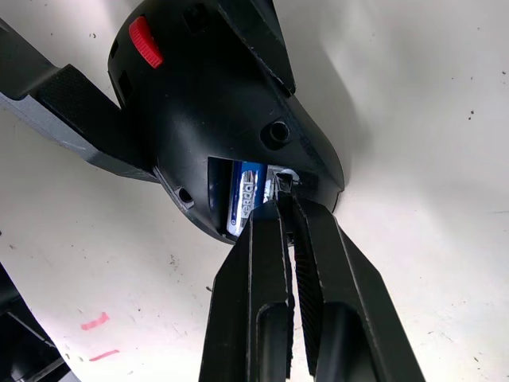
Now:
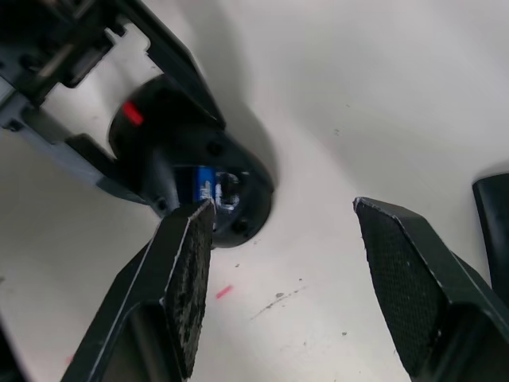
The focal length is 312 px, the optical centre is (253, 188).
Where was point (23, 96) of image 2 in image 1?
out of view
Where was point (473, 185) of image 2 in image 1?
out of view
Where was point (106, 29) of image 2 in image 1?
out of view
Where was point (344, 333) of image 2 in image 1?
hidden
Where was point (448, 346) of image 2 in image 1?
on the gripper
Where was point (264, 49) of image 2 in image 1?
out of view
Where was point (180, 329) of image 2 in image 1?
on the gripper
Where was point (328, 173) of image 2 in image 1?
[448, 167]
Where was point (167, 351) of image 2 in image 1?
on the gripper
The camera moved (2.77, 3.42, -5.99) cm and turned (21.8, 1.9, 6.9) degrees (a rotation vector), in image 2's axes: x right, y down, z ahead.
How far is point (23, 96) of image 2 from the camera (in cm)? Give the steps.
Match in image 1: out of view, so can't triangulate
Depth: about 13.8 cm
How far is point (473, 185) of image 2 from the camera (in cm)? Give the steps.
Match in image 1: out of view, so can't triangulate
Depth: about 15.6 cm
